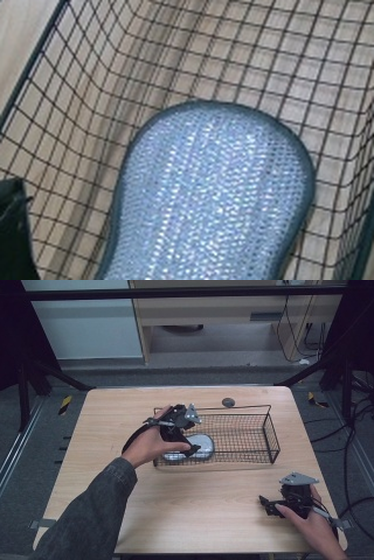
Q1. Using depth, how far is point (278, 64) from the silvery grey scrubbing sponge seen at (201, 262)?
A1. Approx. 4.7 in.

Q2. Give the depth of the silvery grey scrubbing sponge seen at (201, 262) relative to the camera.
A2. Approx. 7.8 in.

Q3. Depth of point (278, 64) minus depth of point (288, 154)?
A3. Approx. 1.7 in.

